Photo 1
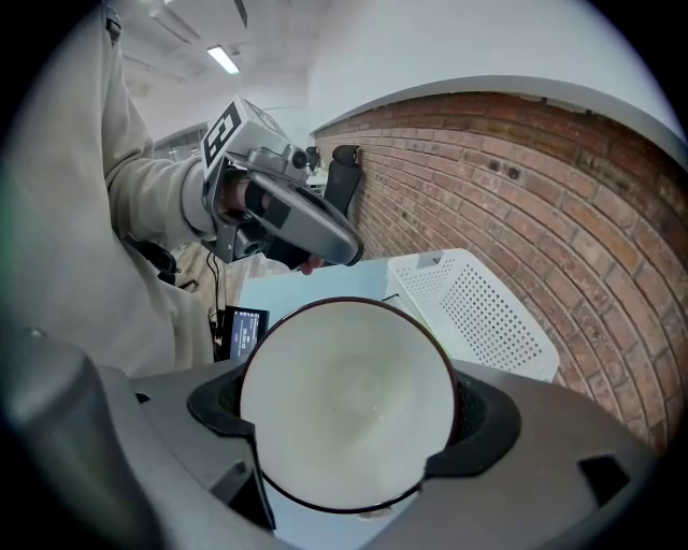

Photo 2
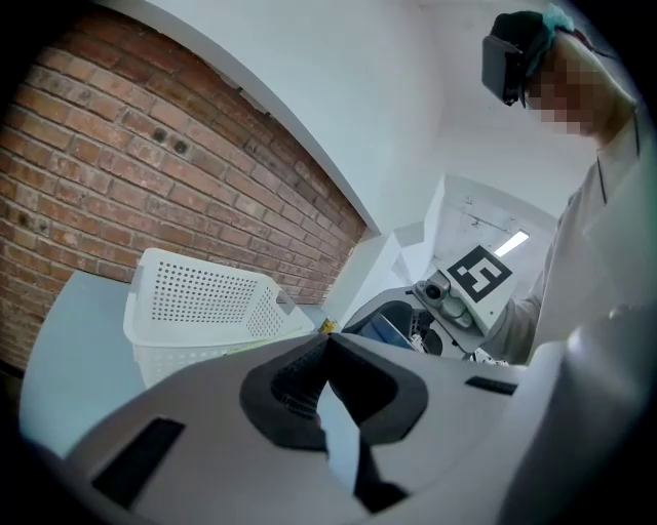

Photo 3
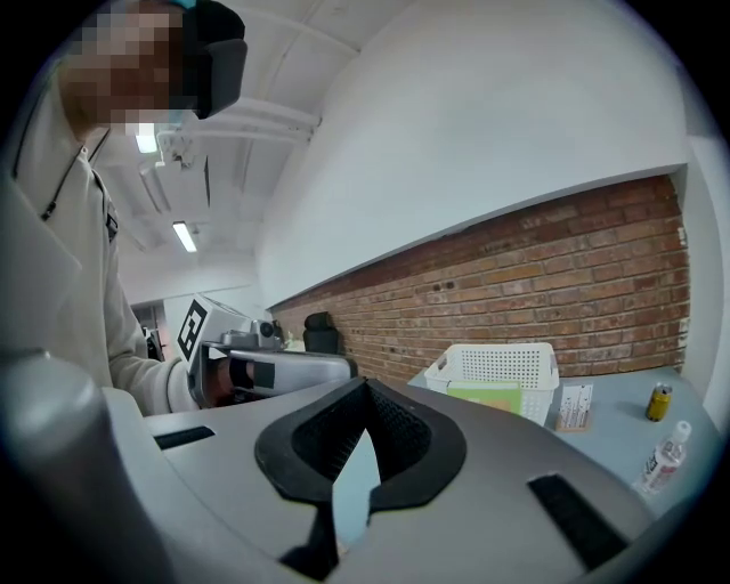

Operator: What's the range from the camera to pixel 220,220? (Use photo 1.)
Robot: ~12.5 centimeters
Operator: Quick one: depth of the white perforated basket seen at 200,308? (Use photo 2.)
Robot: ~35.3 centimeters
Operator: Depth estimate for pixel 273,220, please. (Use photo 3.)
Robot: ~227.8 centimeters
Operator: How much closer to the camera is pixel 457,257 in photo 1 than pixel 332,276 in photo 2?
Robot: 70.3 centimeters
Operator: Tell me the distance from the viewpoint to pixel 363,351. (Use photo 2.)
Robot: ~7.8 centimeters
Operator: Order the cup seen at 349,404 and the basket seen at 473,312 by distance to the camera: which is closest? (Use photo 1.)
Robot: The cup
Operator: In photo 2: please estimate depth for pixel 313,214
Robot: ~71.8 centimeters
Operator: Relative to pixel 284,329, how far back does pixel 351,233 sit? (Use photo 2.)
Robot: ~60.9 centimeters
